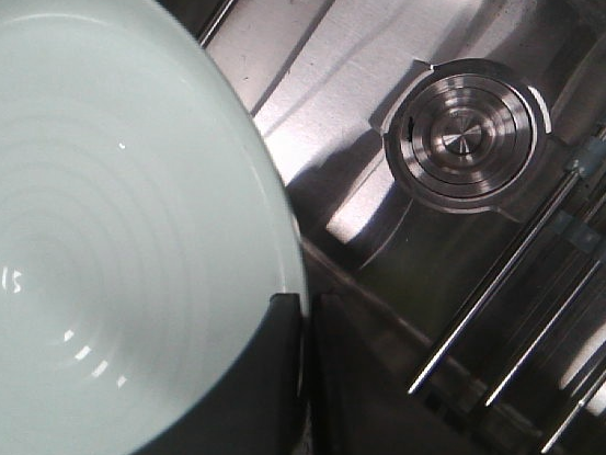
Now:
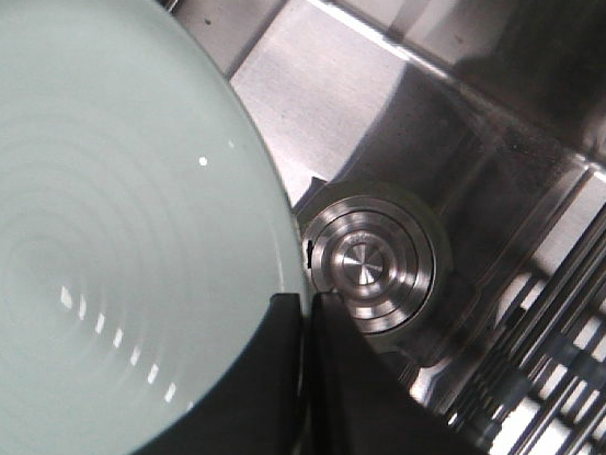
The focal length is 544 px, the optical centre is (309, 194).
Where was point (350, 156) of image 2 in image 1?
[451, 38]
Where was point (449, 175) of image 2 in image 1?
[549, 48]
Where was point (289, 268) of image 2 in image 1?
moved
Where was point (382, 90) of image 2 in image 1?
out of view
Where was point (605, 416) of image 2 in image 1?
out of view
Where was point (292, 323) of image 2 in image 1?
on the gripper
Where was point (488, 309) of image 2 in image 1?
hidden
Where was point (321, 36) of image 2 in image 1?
out of view
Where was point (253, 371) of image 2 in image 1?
on the gripper
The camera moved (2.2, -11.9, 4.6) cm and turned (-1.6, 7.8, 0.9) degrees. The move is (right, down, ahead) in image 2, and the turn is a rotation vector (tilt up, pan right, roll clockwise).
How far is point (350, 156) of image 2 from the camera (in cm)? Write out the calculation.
Match in image 1: (451, 38)
Lens distortion: small
Corrected for the turn = (451, 38) rotated by (1.6, -7.8, -0.9) degrees = (372, 24)
Disparity in y = 24 − 156 = -132 px
Pixels from centre = 24 − 194 = -170 px
Depth = (focal length × move down − pixels from centre × move ahead) / disparity = (544 × (-11.9) − (-170) × 4.6) / (-132) = (-6473.6 − (-782)) / (-132) = -5691.6 / (-132) = 43.1 cm
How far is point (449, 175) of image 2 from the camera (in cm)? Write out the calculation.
Match in image 1: (549, 48)
Lens distortion: small
Corrected for the turn = (549, 48) rotated by (1.6, -7.8, -0.9) degrees = (464, 36)
Disparity in y = 36 − 175 = -139 px
Pixels from centre = 36 − 194 = -158 px
Depth = (focal length × move down − pixels from centre × move ahead) / disparity = (544 × (-11.9) − (-158) × 4.6) / (-139) = (-6473.6 − (-726.8)) / (-139) = -5746.8 / (-139) = 41.3 cm
